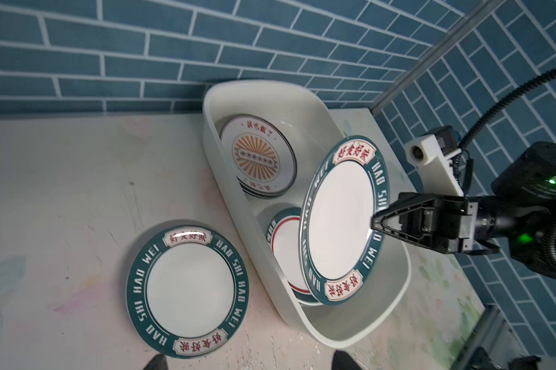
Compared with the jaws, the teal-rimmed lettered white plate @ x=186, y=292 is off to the left.
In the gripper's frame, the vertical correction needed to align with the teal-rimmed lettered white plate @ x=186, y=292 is 167 mm down.
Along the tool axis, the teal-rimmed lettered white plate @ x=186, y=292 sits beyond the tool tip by 224 mm.
